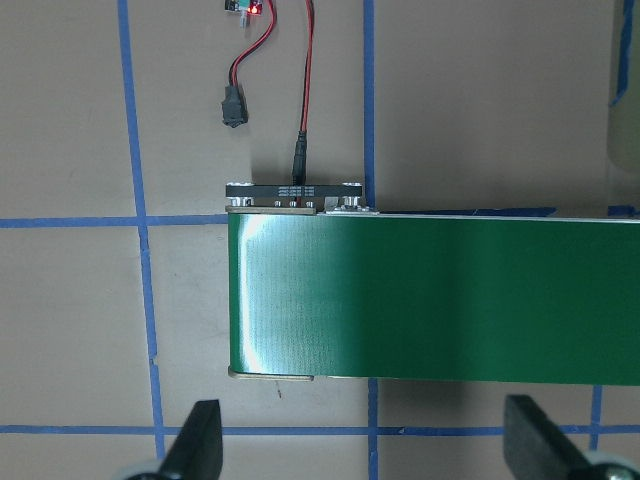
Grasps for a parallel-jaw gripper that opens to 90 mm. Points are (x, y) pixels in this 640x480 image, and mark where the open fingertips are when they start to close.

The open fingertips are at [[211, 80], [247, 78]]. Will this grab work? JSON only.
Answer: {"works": false, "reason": "slips"}

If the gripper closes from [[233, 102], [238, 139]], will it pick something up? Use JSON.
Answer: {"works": false, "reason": "finger_hits_object"}

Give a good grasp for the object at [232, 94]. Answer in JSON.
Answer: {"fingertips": [[215, 104], [257, 106]]}

